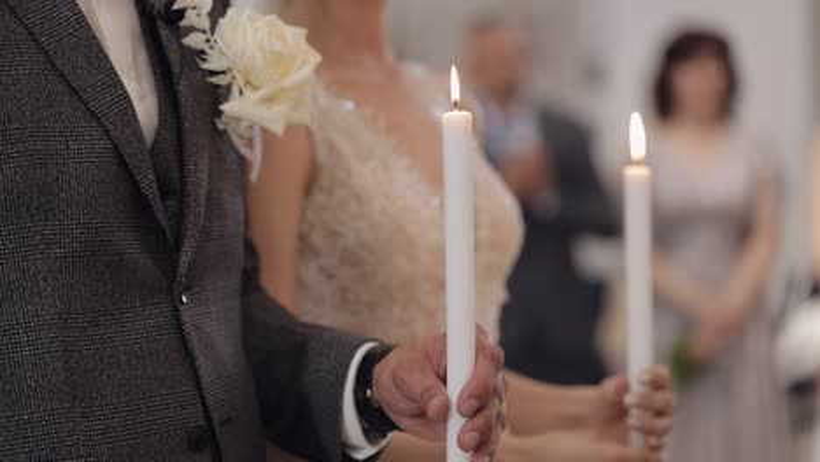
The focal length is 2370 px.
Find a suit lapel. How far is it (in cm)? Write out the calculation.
Position in the image: (191, 137)
Edge pixels: (177, 28), (181, 287)
Size in pixels = sqrt((181 - 177)**2 + (287 - 28)**2) = 259 px
True size ~ 19.3 cm
Depth = focal length * true size / size in pixels = 2370 * 19.3 / 259 = 176.6 cm
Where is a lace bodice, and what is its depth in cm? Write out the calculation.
Position in the image: (389, 228)
Edge pixels: (316, 88), (442, 329)
Size in pixels = sqrt((442 - 316)**2 + (329 - 88)**2) = 272 px
True size ~ 24.3 cm
Depth = focal length * true size / size in pixels = 2370 * 24.3 / 272 = 211.7 cm
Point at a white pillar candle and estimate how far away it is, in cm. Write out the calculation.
Position in the image: (638, 259)
Edge pixels: (635, 112), (638, 445)
Size in pixels = sqrt((638 - 635)**2 + (445 - 112)**2) = 333 px
True size ~ 27.0 cm
Depth = focal length * true size / size in pixels = 2370 * 27.0 / 333 = 192.2 cm
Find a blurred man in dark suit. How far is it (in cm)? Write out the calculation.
Position in the image: (547, 216)
Edge pixels: (501, 23), (572, 384)
Size in pixels = sqrt((572 - 501)**2 + (384 - 23)**2) = 368 px
True size ~ 71.0 cm
Depth = focal length * true size / size in pixels = 2370 * 71.0 / 368 = 457.3 cm
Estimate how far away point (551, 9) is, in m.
5.596
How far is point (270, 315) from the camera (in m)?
1.858
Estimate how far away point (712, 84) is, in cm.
449.5
